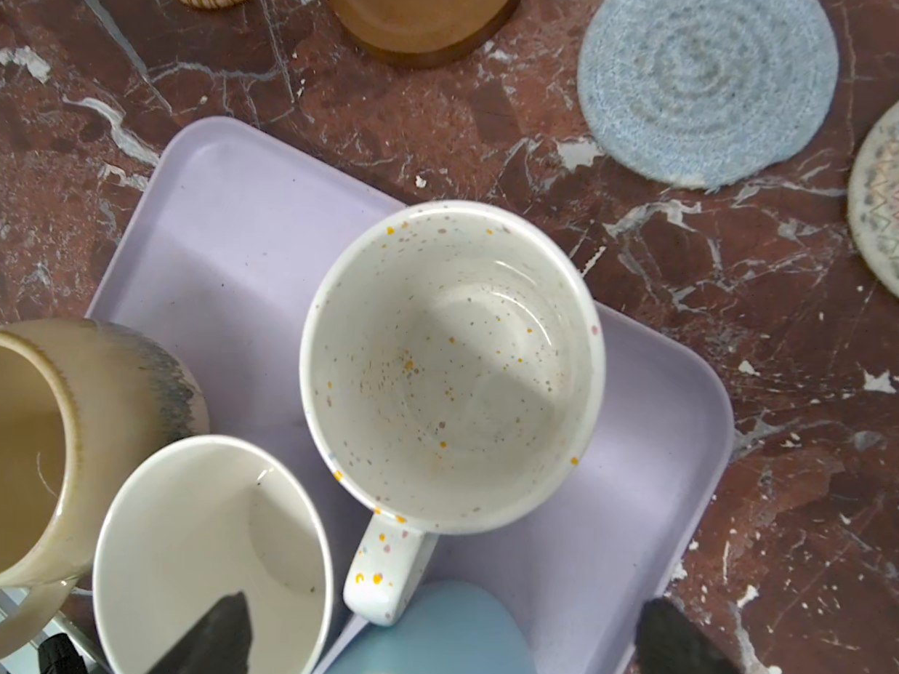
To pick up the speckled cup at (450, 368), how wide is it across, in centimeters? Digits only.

8.7

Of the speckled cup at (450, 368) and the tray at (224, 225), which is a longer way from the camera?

tray

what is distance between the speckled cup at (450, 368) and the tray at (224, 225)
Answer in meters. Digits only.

0.145

